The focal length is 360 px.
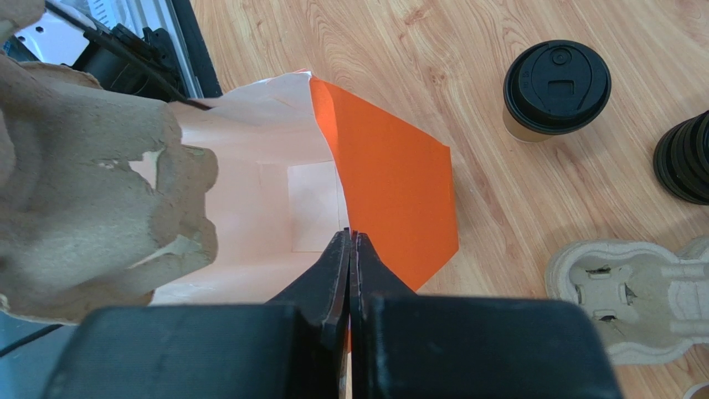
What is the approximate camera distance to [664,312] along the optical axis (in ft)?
1.025

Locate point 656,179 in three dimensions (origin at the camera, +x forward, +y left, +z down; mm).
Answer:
(380, -330, -20)

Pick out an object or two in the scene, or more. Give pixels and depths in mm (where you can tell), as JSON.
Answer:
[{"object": "paper bag", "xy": [391, 183]}, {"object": "takeout coffee", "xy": [556, 87], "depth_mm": 318}]

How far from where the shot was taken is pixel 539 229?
1.314 feet

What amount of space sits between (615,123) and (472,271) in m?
0.229

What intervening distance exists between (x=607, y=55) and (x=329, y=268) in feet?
1.529

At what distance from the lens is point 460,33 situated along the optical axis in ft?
1.467

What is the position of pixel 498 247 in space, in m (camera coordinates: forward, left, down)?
(0.408, -0.170, 0.057)

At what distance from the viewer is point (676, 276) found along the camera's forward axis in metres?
0.309

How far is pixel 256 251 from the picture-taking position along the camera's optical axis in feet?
1.283

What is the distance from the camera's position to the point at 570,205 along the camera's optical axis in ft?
1.301

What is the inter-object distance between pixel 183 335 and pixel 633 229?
47.3 cm

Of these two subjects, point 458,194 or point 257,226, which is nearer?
point 257,226

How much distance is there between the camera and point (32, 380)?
0.529 metres

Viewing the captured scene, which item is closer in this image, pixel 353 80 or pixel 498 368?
pixel 498 368

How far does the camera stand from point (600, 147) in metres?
0.396

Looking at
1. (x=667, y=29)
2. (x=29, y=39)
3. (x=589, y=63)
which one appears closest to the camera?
(x=589, y=63)

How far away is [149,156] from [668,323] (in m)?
0.419
